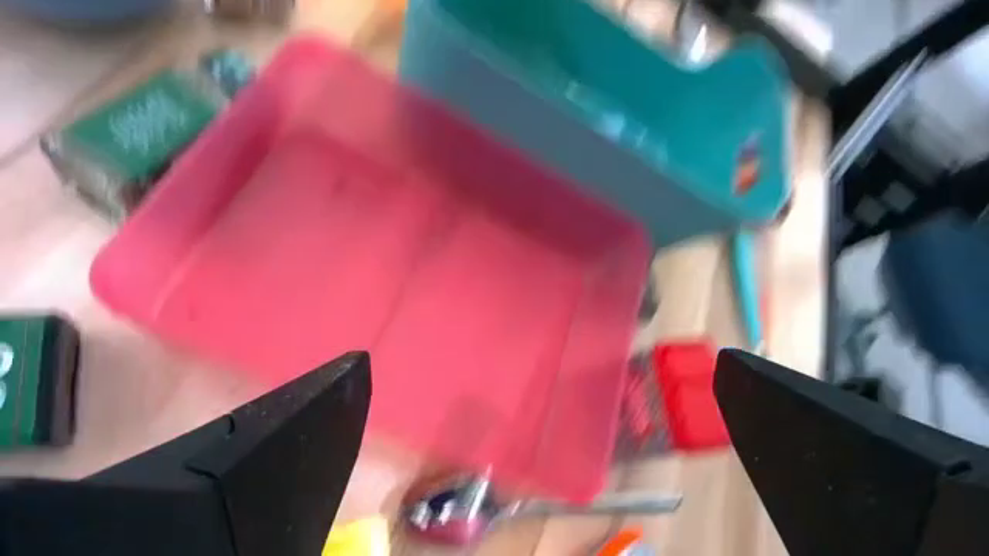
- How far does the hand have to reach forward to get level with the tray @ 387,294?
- The tray @ 387,294 is 0.198 metres ahead.
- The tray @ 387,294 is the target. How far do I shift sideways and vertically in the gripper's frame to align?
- You'd move 0.081 metres left and 0.059 metres down.
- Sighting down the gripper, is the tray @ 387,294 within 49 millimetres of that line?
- no
